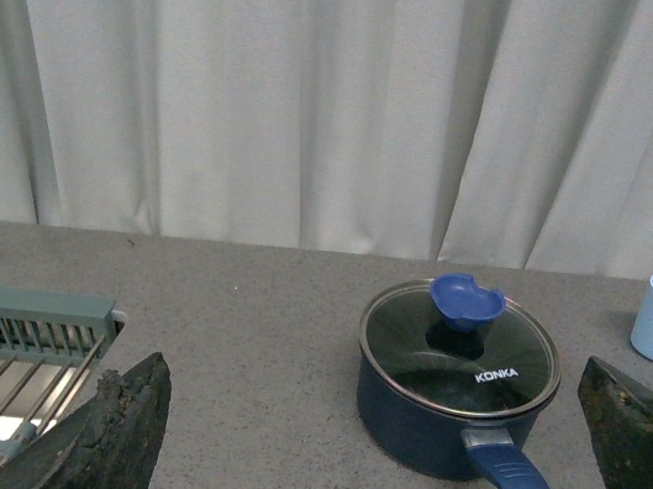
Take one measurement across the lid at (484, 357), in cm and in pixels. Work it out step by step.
Actual size ≈ 16.5 cm
Edge pixels: (360, 328), (558, 375)
Size in pixels = sqrt((558 - 360)^2 + (375 - 328)^2) = 204 px
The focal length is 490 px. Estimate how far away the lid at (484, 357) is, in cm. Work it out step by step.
Depth = focal length * actual size / size in pixels = 490 * 16.5 / 204 = 39.6 cm
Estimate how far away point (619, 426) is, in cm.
8.6
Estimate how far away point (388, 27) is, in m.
0.549
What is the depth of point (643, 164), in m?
0.618
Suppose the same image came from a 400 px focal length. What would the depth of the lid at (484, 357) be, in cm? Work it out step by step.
Depth = focal length * actual size / size in pixels = 400 * 16.5 / 204 = 32.4 cm
